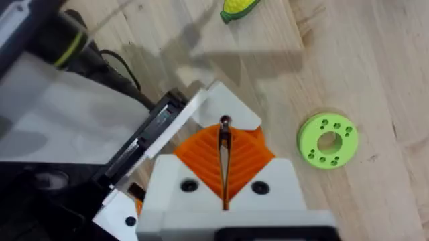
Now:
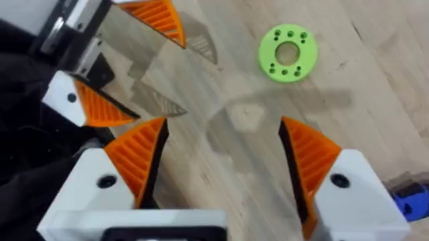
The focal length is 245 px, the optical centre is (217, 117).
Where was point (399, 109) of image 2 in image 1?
[411, 202]
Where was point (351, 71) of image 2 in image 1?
[380, 164]
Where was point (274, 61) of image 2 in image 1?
[315, 148]
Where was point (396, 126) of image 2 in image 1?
[404, 215]
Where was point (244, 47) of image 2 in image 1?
[285, 124]
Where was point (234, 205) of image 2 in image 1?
out of view
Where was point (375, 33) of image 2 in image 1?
[410, 135]
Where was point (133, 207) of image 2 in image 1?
on the gripper
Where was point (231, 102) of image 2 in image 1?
hidden
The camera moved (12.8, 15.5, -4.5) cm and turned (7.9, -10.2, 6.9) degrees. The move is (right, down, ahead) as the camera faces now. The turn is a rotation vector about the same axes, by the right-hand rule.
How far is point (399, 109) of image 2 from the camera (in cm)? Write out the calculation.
Match in image 1: (411, 202)
Lens distortion: small
With the camera's turn undone = (411, 202) rotated by (-7.9, 10.2, -6.9) degrees = (525, 229)
Disparity in x = 525 − 399 = 126 px
Pixels from centre = 525 − 217 = 308 px
Depth = (focal length × move right − pixels from centre × move ahead) / disparity = (245 × 12.8 − 308 × (-4.5)) / 126 = (3136 − (-1386)) / 126 = 4522 / 126 = 35.9 cm
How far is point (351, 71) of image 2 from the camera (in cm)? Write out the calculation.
Match in image 1: (380, 164)
Lens distortion: small
With the camera's turn undone = (380, 164) rotated by (-7.9, 10.2, -6.9) degrees = (468, 184)
Disparity in x = 468 − 351 = 117 px
Pixels from centre = 468 − 217 = 251 px
Depth = (focal length × move right − pixels from centre × move ahead) / disparity = (245 × 12.8 − 251 × (-4.5)) / 117 = (3136 − (-1129.5)) / 117 = 4265.5 / 117 = 36.5 cm
